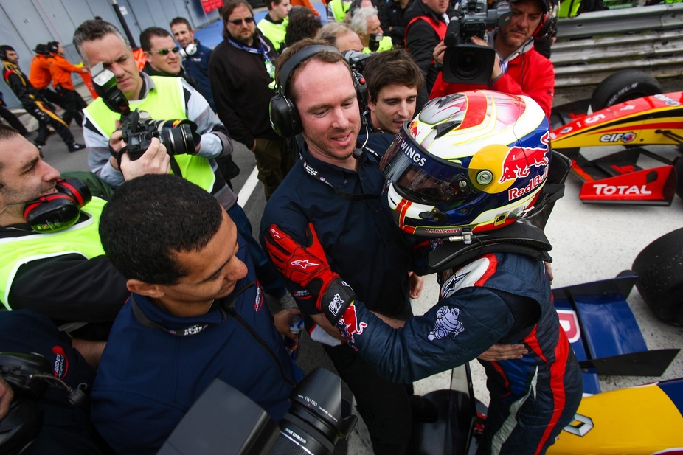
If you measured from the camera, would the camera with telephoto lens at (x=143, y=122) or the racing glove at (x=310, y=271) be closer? the racing glove
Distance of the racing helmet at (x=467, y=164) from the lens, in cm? 76.1 centimetres
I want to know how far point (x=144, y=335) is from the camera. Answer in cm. 75.9 centimetres
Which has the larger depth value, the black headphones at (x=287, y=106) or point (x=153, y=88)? point (x=153, y=88)
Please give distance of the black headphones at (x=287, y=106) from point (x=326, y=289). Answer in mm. 427 millimetres
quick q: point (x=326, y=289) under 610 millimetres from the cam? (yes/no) no
